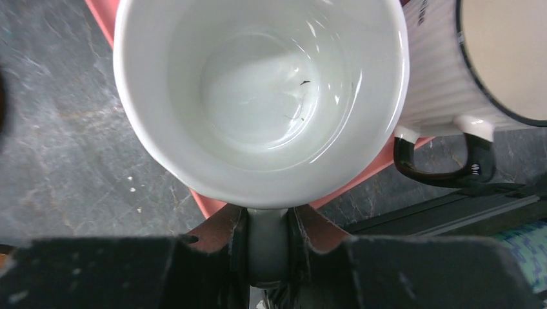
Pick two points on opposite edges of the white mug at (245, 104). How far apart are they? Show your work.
Physical span ≈ 8.6 cm
Endpoints: (122, 104), (402, 104)
Span in the image = 402 - 122 = 280 px
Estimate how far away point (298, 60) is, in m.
0.122
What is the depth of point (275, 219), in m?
0.108
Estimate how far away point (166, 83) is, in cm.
9.5
